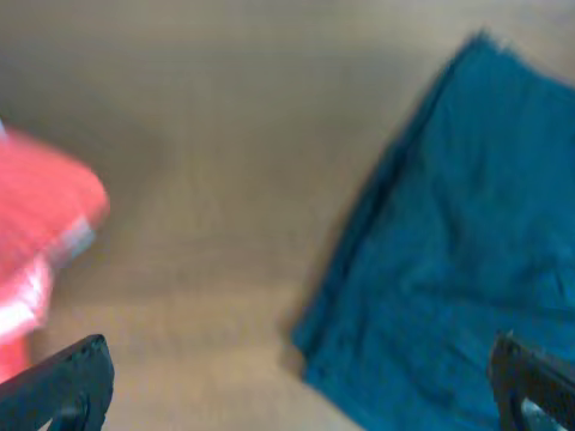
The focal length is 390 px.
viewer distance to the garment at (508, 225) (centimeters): 41.6
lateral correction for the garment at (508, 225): right
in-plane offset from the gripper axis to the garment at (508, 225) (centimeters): right 22.0, down 12.0
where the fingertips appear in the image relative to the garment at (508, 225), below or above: below
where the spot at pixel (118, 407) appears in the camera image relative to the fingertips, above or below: below
